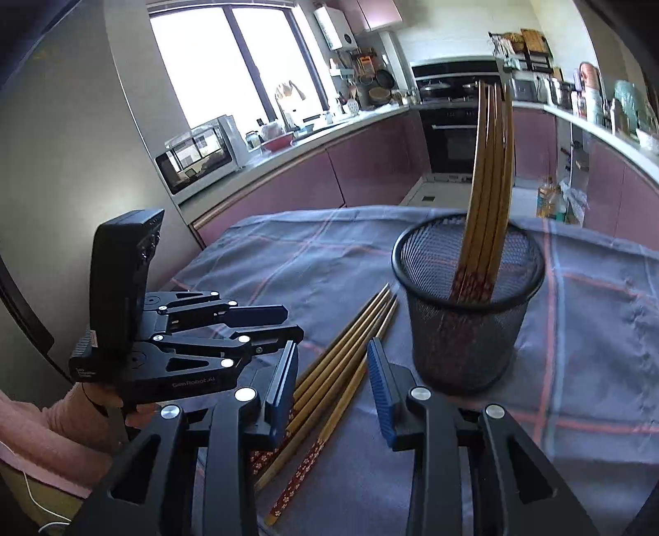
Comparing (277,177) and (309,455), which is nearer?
(309,455)

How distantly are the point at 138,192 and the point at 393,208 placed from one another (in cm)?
55.2

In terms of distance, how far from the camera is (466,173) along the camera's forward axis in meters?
1.919

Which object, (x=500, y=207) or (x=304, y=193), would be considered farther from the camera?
(x=304, y=193)

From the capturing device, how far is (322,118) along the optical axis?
1.745 metres

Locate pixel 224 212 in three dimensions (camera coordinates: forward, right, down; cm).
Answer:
(72.2, -33.6, -22.7)

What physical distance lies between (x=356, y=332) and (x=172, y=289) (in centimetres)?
38.8

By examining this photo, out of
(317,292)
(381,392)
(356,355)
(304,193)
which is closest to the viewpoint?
(381,392)

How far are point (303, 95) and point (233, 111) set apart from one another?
0.482 metres

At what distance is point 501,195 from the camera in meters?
0.119

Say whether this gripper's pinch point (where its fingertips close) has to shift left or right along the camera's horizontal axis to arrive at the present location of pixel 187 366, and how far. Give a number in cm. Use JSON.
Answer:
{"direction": "left", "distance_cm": 8.8}

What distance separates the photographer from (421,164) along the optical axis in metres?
2.101

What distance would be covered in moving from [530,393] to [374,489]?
5.00 inches

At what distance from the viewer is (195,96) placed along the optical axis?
1032 millimetres

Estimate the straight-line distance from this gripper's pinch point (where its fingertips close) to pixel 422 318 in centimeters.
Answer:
5.2

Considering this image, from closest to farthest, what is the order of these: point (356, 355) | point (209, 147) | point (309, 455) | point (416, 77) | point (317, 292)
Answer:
point (309, 455) → point (356, 355) → point (317, 292) → point (209, 147) → point (416, 77)

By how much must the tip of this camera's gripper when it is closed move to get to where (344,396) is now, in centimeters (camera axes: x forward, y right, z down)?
(5.3, 0.9, 4.9)

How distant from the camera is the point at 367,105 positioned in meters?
2.076

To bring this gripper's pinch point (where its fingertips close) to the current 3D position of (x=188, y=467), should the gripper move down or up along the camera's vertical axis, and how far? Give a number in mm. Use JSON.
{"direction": "down", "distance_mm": 20}

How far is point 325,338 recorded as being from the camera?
9.29 inches

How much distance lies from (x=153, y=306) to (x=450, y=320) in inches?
8.40

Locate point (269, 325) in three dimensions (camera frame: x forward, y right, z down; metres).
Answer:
(0.226, -0.057, 0.037)

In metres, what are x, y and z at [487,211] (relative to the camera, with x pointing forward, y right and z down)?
(0.127, 0.095, -0.045)

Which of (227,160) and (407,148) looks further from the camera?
(407,148)

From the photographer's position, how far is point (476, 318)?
3.99 inches

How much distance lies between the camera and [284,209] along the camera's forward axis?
92.8 cm

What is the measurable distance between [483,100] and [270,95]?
1.955m
